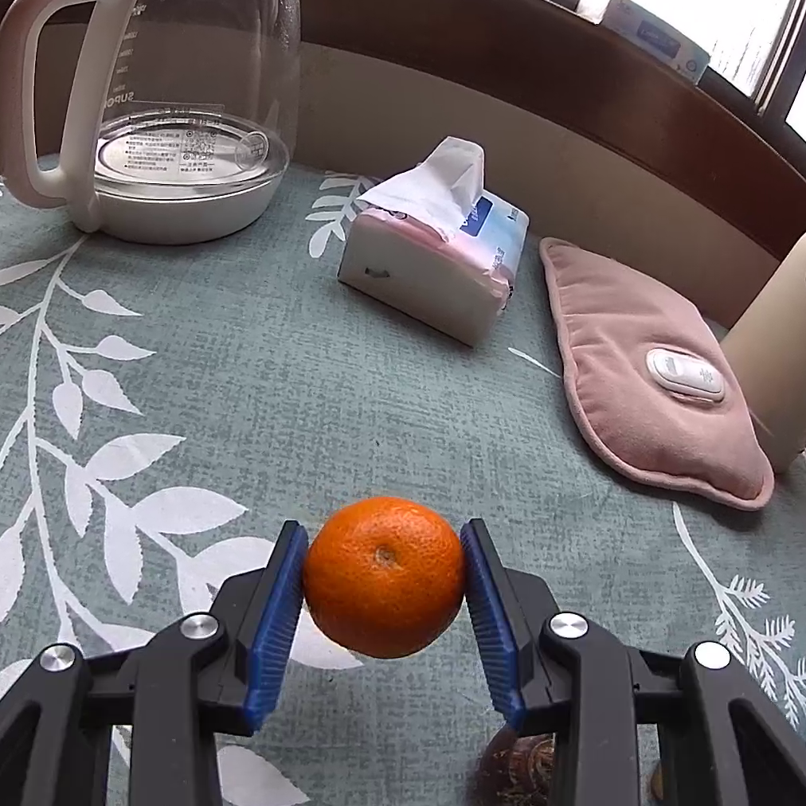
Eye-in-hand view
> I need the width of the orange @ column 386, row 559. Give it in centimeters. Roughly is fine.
4 cm wide.
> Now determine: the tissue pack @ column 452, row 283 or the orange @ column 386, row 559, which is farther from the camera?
I think the tissue pack.
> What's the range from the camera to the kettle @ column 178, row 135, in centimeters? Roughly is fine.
The camera is 25 cm from the kettle @ column 178, row 135.
